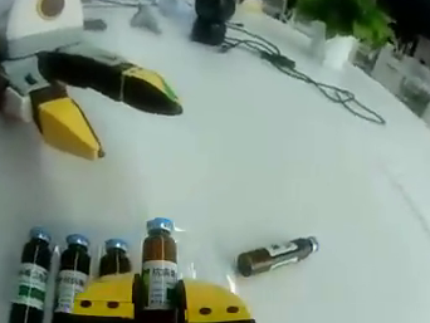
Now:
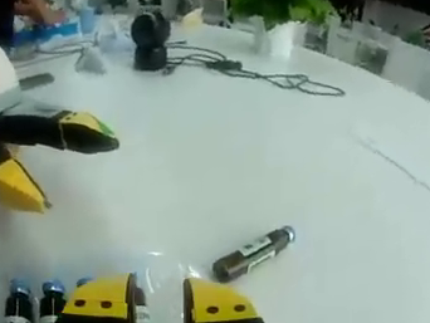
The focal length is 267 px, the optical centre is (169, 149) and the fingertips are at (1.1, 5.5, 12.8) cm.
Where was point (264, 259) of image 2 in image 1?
[286, 263]
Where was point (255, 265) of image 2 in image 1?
[277, 267]
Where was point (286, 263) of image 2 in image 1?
[305, 272]
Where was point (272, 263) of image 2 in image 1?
[293, 268]
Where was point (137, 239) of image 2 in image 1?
[169, 211]
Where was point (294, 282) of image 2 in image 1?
[307, 293]
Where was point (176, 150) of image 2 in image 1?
[221, 131]
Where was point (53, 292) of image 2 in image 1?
[78, 245]
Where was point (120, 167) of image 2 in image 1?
[163, 134]
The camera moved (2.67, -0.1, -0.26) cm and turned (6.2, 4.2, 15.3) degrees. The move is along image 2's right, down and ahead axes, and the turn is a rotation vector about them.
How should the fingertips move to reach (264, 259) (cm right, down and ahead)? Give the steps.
Match in image 1: (286, 263)
Lens distortion: too large to triangulate
Estimated depth ≈ 16.6 cm
Right of the camera ≈ 6.6 cm
Down from the camera ≈ 7.7 cm
Offset = (right, down, depth) - fingertips = (6.6, 7.7, 16.6) - (1.1, 5.5, 12.8) = (5.5, 2.2, 3.8) cm
Would closing now pinch that exact spot? no
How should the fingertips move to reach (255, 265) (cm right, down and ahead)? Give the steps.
Match in image 1: (277, 267)
Lens distortion: too large to triangulate
Estimated depth ≈ 16.5 cm
Right of the camera ≈ 6.0 cm
Down from the camera ≈ 8.0 cm
Offset = (right, down, depth) - fingertips = (6.0, 8.0, 16.5) - (1.1, 5.5, 12.8) = (4.9, 2.5, 3.7) cm
Would closing now pinch that exact spot? no
